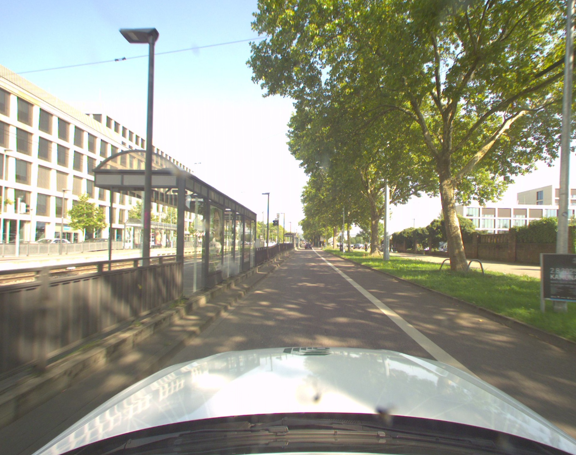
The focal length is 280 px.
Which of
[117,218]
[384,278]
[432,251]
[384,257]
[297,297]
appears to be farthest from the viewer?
[117,218]

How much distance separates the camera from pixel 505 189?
955 inches

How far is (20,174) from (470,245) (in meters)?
52.7

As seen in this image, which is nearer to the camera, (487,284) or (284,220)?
(487,284)

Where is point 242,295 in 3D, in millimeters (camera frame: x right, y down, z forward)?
(-1239, 1889, 7938)

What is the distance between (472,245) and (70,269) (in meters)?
30.2

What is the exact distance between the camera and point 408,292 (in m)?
7.99

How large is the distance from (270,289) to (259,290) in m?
0.35

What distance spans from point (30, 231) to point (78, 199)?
9.20 meters

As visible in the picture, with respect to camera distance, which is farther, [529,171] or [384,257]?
[384,257]

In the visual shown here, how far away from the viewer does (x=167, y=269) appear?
502cm

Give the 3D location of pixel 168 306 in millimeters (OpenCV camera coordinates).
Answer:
(-2104, 1390, 5119)

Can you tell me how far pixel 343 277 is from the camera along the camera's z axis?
11.7 metres

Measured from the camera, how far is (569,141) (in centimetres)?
540

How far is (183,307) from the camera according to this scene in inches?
210

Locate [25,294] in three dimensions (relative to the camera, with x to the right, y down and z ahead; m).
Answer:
(-4.98, 1.27, 5.64)

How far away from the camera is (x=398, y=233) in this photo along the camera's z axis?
151 feet

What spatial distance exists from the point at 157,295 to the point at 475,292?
23.9 feet

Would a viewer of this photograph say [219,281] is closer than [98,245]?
Yes

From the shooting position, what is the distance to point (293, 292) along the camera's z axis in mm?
8396

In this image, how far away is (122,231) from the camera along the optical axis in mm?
57313

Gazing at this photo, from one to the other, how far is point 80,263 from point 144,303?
1617cm

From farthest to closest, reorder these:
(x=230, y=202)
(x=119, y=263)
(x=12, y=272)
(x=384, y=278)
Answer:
1. (x=119, y=263)
2. (x=12, y=272)
3. (x=384, y=278)
4. (x=230, y=202)
